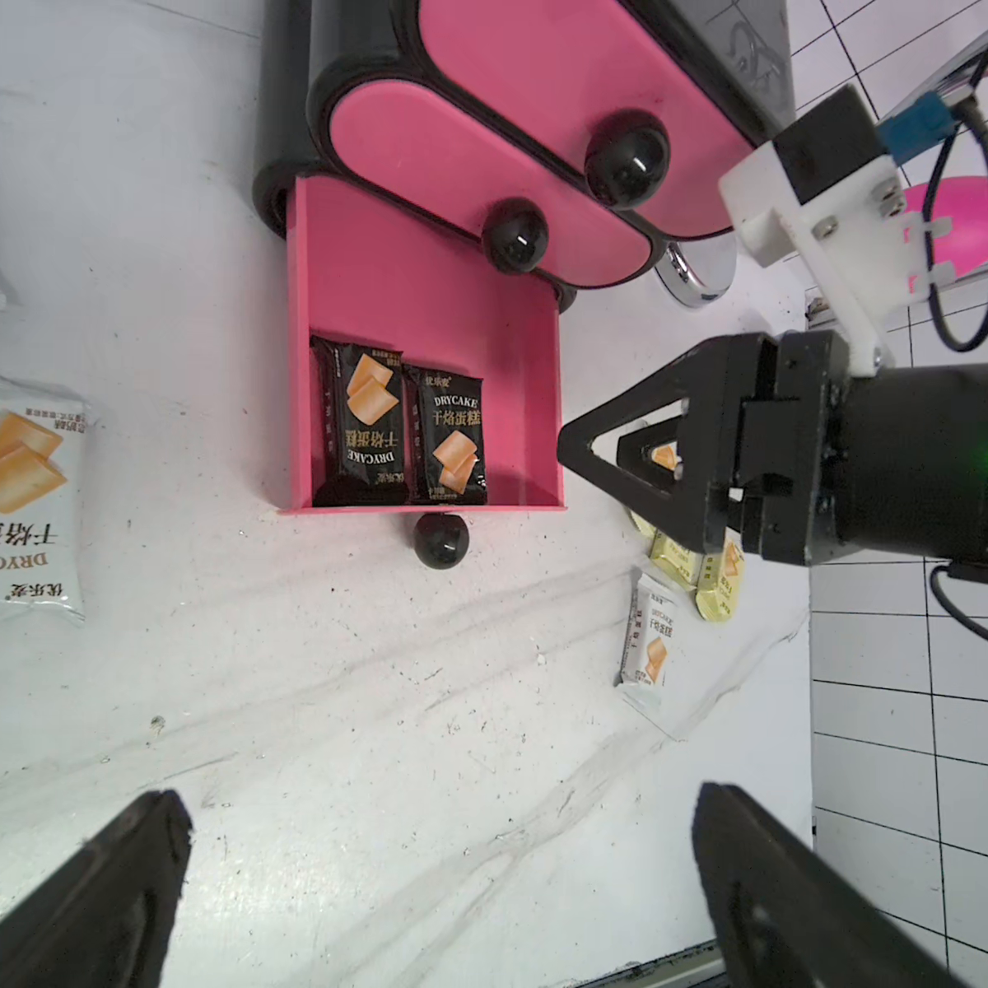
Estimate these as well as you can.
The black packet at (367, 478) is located 18.9 cm from the end effector's fingertips.
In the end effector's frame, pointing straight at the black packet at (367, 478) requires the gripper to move down.
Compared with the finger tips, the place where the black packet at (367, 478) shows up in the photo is higher.
